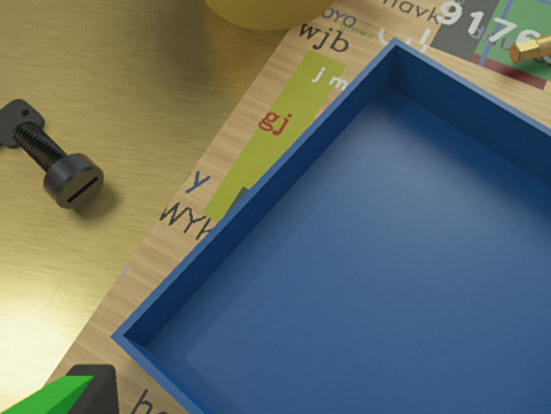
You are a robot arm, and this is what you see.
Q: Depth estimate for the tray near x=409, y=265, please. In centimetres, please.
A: 20.3 cm, roughly.
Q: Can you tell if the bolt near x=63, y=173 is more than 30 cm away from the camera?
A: No.
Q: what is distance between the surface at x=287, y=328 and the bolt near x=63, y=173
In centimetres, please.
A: It's about 10.8 cm.
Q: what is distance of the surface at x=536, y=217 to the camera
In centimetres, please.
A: Approximately 20.9 cm.
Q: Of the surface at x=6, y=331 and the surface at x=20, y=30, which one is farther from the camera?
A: That would be the surface at x=20, y=30.
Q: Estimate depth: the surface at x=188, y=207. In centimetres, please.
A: The surface at x=188, y=207 sits about 22.0 cm away.
